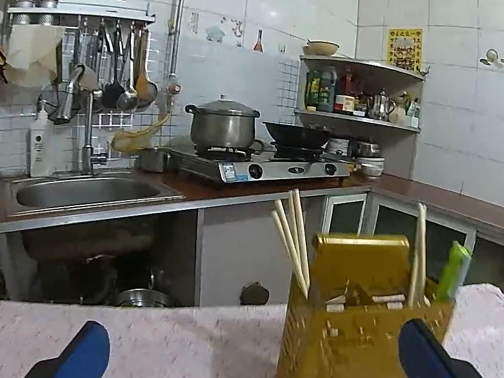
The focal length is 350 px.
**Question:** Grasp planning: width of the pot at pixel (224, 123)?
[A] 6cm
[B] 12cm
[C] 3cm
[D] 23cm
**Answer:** [D] 23cm

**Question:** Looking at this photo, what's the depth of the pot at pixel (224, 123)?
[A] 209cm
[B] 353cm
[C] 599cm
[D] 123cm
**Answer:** [D] 123cm

